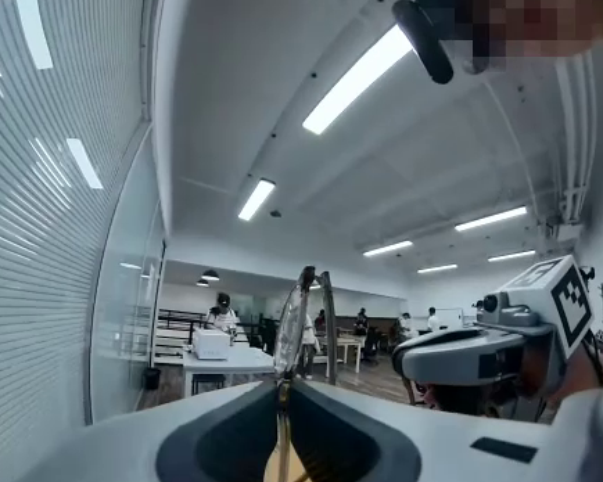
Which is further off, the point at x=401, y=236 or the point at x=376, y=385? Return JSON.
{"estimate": "point at x=401, y=236"}
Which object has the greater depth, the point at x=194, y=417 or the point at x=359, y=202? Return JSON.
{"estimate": "point at x=359, y=202"}
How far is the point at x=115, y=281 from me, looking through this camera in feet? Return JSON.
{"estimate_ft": 3.3}
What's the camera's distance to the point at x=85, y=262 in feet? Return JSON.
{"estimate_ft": 2.0}
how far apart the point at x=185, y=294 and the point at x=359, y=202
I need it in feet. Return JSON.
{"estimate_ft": 16.3}
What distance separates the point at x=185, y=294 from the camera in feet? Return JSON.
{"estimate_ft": 16.6}
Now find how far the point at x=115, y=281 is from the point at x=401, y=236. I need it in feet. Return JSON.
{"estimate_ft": 19.1}
